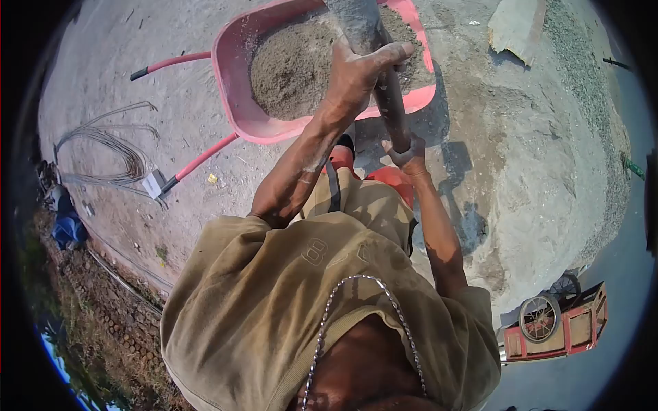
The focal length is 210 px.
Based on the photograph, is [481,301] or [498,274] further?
[498,274]

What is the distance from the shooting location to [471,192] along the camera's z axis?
1.107 m

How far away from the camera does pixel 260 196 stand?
282mm

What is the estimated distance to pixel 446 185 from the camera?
3.820 feet

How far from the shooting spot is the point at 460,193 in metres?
1.138

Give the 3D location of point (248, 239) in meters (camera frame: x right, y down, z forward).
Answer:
(-0.096, 0.038, 0.213)

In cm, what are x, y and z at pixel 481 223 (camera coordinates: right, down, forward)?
(89.3, 12.2, 108.9)

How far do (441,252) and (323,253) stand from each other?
25.7 cm

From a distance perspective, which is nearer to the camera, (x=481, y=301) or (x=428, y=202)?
(x=481, y=301)

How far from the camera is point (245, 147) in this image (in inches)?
47.04

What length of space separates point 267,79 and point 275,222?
680 mm

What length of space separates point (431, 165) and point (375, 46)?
1.137 meters

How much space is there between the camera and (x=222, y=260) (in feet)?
0.588

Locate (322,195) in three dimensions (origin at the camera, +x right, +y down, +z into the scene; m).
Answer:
(-0.035, -0.019, 0.501)

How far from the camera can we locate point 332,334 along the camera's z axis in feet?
0.478

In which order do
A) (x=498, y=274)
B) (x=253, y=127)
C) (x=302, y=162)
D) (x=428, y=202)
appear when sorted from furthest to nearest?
(x=498, y=274) → (x=253, y=127) → (x=428, y=202) → (x=302, y=162)

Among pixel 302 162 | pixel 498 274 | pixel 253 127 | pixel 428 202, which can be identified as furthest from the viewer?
pixel 498 274

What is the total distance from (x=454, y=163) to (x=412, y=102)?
0.575 meters

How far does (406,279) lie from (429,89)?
2.509 feet

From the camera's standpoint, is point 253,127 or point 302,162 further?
point 253,127

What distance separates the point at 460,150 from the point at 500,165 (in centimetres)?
33.4

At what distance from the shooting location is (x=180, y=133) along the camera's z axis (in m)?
1.089

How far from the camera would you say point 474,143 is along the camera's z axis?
1083 millimetres
